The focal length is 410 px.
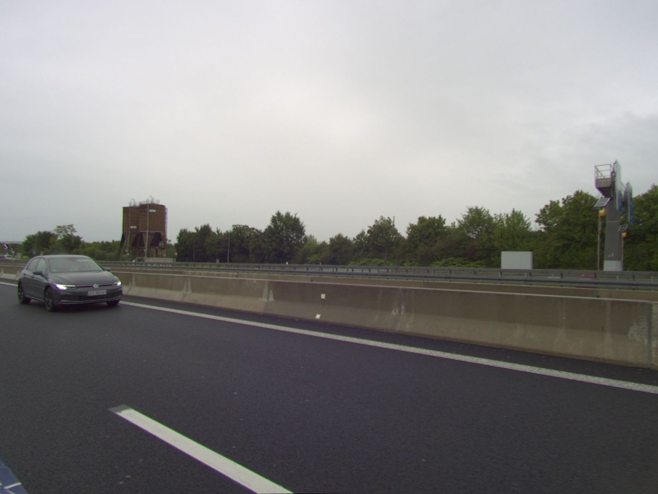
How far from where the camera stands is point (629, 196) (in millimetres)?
37428

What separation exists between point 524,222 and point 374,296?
65.8m

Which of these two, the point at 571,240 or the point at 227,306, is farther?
the point at 571,240

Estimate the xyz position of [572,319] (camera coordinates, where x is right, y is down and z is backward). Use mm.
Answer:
(3364, 971, -5899)

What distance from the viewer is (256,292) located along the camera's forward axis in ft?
32.6

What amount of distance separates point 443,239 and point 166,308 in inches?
2940

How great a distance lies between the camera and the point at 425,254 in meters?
78.5

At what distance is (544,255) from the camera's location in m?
59.9

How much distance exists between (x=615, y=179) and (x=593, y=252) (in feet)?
92.3

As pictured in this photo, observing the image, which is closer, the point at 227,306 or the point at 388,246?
the point at 227,306

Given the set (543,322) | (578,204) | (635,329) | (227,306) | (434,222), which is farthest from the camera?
(434,222)

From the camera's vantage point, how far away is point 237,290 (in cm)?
1044

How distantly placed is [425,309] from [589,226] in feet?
194

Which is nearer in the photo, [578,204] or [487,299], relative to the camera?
[487,299]

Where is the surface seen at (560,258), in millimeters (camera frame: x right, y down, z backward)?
(31501, 1537, -57946)

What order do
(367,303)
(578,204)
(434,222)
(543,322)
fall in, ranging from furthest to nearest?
(434,222), (578,204), (367,303), (543,322)

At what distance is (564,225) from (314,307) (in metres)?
60.0

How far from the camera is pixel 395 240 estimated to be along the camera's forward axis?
198 ft

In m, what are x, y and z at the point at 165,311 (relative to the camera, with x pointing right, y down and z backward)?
(-4.21, 1.61, -10.31)

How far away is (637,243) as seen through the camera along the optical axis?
172 feet

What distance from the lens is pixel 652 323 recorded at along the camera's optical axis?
17.7 ft

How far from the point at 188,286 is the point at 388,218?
5123 cm

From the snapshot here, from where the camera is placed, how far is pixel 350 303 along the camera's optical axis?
8.23 m
